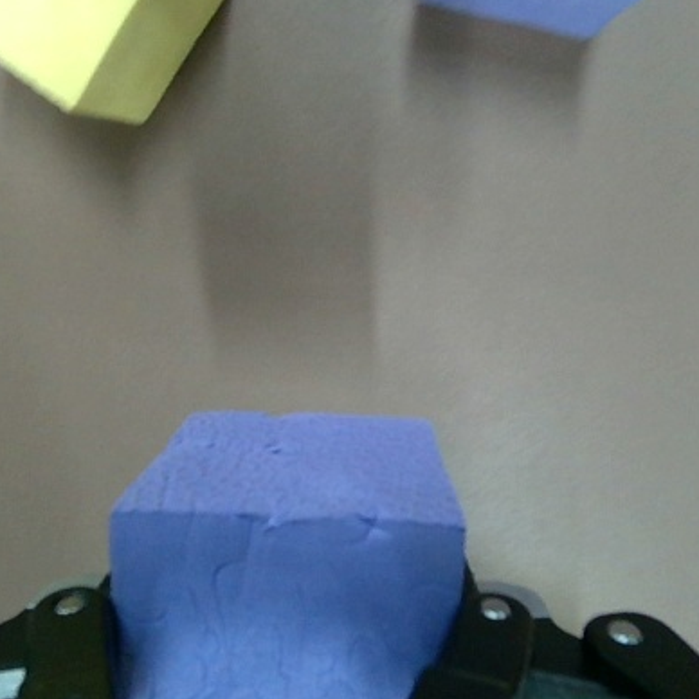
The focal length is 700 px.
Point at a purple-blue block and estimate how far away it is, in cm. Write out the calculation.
Position in the image: (290, 546)
Edges: (112, 570), (462, 570)
Apparent span = 462 - 112 = 350 px
Actual span: about 5.7 cm
Depth = focal length * actual span / apparent span = 700 * 5.7 / 350 = 11.4 cm
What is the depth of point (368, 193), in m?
0.258
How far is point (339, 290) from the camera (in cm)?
26.5
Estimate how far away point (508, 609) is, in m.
0.114
